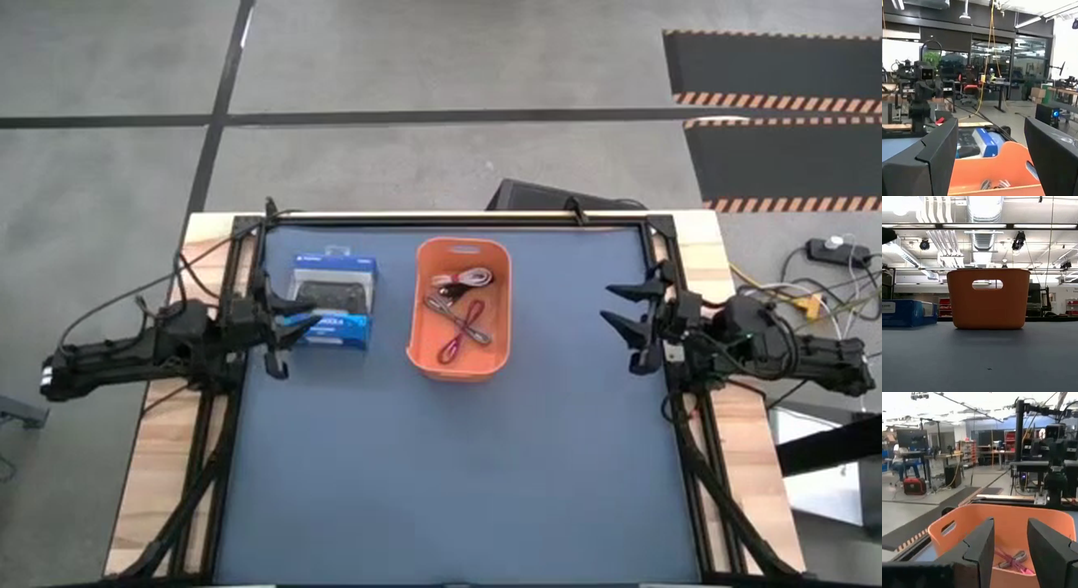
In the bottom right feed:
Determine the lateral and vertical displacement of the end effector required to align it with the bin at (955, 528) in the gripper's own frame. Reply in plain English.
Slide 11.0cm to the left and 17.6cm down.

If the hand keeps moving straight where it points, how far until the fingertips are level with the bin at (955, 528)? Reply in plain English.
29.1cm in the pointing direction.

